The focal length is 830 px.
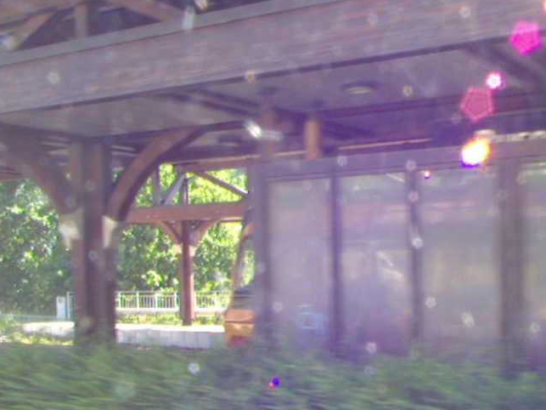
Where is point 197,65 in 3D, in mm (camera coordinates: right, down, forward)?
(-487, -883, 5703)

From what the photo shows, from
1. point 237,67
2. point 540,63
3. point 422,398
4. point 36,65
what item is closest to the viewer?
point 422,398

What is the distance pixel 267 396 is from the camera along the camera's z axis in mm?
4672

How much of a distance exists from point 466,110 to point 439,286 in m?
2.34

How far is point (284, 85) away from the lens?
6.09 metres

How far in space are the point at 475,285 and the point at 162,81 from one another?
2505 millimetres

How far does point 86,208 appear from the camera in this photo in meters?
8.82

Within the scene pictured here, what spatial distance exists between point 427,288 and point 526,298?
25.5 inches

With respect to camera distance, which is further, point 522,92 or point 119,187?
point 119,187

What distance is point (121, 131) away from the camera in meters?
8.24

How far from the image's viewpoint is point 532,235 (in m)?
4.92

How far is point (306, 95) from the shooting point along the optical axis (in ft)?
21.1

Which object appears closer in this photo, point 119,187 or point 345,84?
point 345,84

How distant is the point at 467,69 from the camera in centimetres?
562

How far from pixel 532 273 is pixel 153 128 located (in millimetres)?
4324

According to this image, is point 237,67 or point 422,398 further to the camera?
point 237,67

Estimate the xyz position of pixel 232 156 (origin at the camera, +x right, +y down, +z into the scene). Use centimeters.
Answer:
(-45, -52, 962)

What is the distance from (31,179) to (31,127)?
4.91ft

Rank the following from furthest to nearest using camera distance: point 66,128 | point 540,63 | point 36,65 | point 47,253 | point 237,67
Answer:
point 47,253, point 66,128, point 36,65, point 540,63, point 237,67

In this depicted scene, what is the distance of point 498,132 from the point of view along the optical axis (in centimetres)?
633

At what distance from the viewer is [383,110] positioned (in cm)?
736

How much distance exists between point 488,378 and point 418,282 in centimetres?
136

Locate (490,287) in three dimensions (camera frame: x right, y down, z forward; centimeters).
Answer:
(135, 49, 506)
